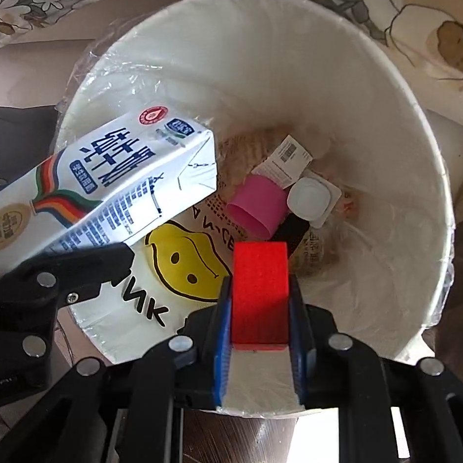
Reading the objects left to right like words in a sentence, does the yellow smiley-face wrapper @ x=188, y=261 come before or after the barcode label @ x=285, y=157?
before
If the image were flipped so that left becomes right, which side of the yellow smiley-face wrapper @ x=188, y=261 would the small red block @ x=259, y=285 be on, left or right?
left
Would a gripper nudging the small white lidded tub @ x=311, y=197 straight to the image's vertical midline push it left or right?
left
